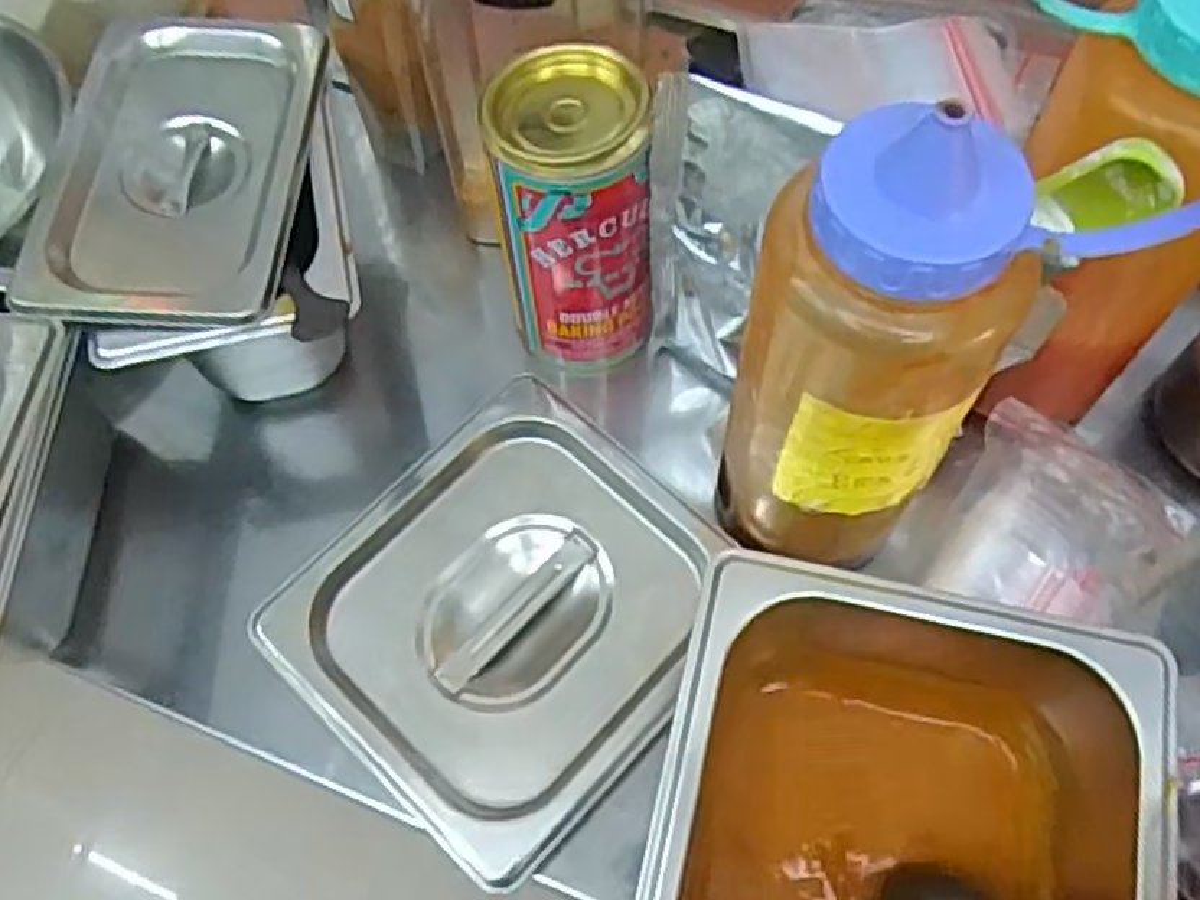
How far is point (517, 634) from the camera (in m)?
0.422
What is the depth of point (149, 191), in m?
0.437
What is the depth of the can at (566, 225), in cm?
45.7
